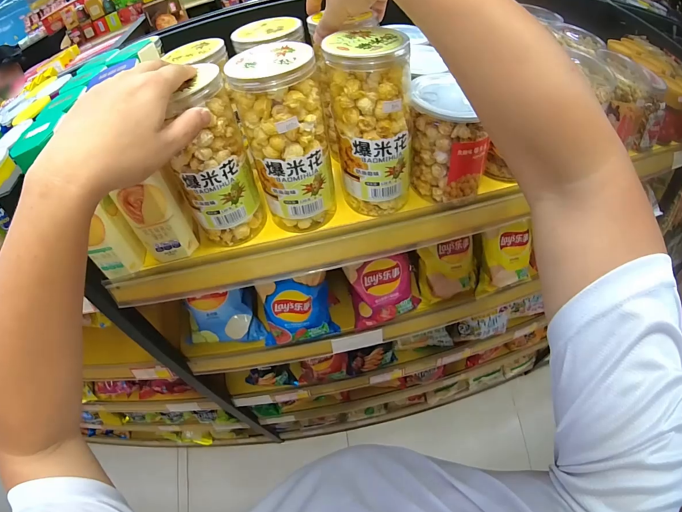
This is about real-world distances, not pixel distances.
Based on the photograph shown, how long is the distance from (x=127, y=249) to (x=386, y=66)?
357 millimetres

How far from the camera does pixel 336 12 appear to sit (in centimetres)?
28.6

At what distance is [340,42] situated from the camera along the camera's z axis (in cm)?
28.9

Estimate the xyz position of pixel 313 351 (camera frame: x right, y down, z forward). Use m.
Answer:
(-0.046, 0.176, 0.642)

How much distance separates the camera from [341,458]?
44.6cm

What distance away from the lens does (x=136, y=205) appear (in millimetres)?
325

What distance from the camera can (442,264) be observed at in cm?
61.4

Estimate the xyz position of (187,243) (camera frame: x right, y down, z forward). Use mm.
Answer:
(-181, -14, 394)

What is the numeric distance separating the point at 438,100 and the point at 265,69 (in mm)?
194

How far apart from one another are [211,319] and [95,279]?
23.8 cm

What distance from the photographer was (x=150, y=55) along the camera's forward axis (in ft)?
1.16

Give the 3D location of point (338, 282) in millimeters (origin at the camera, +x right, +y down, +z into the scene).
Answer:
(-5, 50, 681)

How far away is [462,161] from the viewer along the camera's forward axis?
371mm

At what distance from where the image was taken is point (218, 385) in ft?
2.82

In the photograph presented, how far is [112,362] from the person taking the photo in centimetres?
67.9
